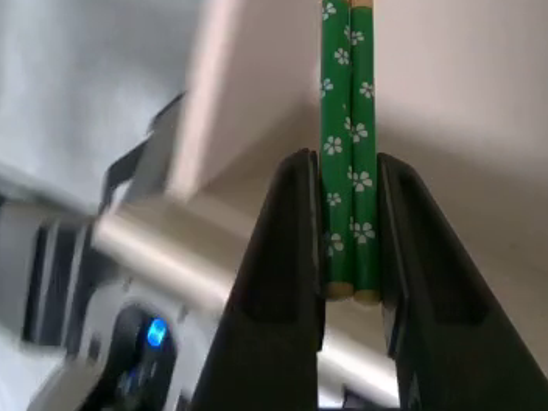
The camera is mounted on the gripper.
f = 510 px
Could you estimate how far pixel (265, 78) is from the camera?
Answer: 335 millimetres or so.
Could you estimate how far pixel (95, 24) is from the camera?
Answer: 944 millimetres or so.
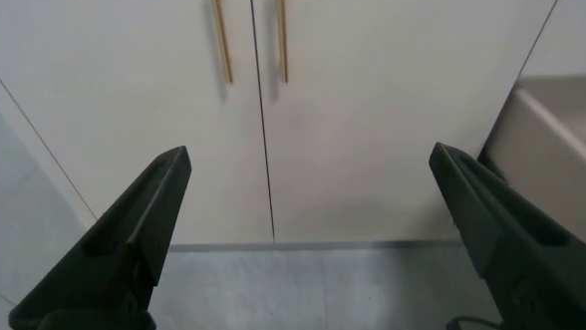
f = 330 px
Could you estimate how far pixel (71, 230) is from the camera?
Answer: 650 millimetres or so.
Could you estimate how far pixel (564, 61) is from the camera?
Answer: 486 millimetres or so.
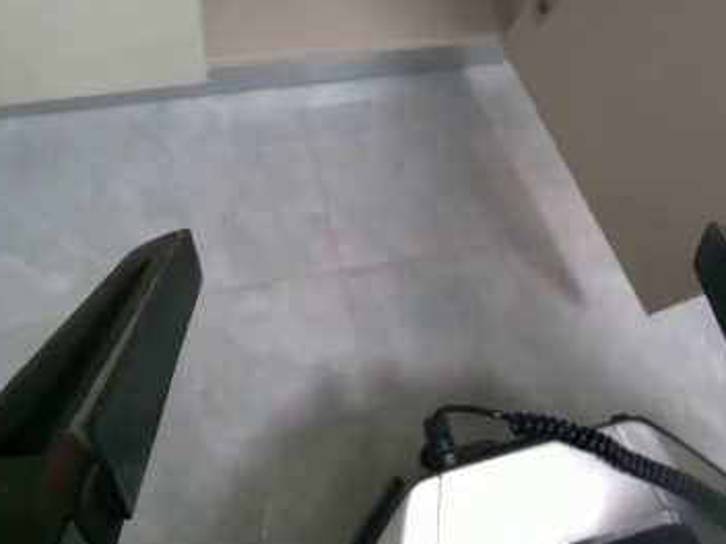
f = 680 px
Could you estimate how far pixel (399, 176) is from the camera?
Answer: 884 millimetres or so.
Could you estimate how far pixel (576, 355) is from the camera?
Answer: 850 millimetres or so.
